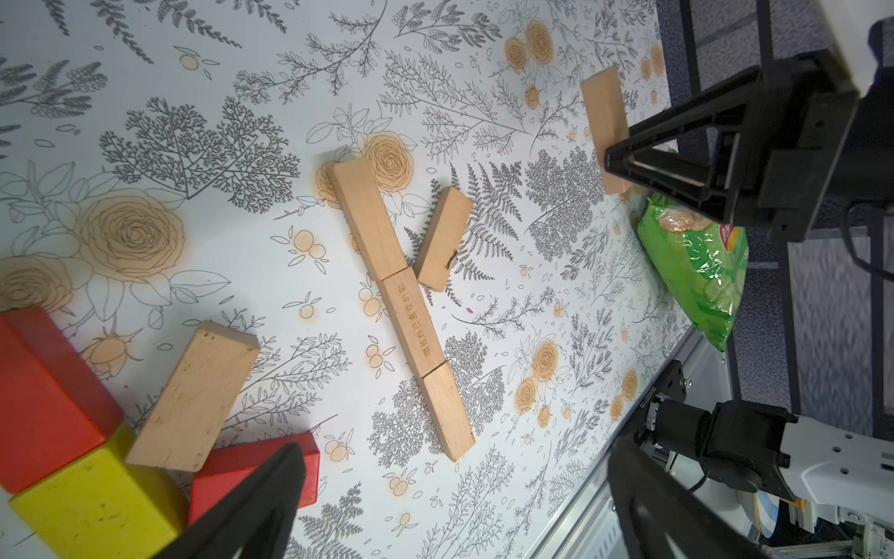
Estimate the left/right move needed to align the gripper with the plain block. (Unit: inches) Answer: 5 inches to the left
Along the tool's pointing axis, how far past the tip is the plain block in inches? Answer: 2 inches
